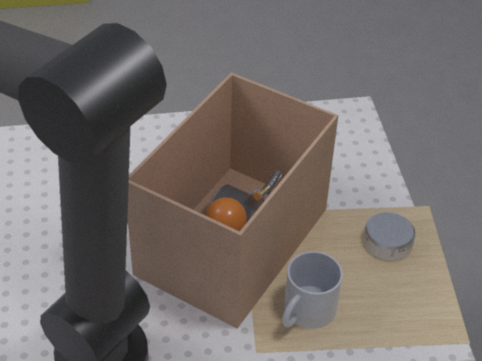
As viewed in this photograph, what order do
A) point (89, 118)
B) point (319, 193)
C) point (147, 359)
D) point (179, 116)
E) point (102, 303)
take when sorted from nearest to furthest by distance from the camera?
point (89, 118) → point (102, 303) → point (147, 359) → point (319, 193) → point (179, 116)

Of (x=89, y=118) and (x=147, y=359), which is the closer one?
(x=89, y=118)

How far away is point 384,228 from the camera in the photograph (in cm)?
150.4

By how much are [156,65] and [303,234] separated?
25.40 inches

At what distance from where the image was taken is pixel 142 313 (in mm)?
1269

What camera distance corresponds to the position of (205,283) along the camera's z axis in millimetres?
1363

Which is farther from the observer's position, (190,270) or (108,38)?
(190,270)

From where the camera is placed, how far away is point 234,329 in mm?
1394

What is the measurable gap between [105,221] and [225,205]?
1.297 feet

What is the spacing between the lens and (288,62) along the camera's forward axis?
9.729 ft

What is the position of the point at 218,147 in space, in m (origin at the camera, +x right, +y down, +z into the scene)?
(-0.040, -0.057, 1.555)

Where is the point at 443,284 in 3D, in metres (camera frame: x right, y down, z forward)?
(0.331, 0.170, 1.466)

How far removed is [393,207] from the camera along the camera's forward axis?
5.202 ft

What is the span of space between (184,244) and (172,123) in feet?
1.49

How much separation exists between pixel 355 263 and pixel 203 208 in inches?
11.04

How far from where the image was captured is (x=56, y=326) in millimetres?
1225

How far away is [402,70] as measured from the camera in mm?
2949
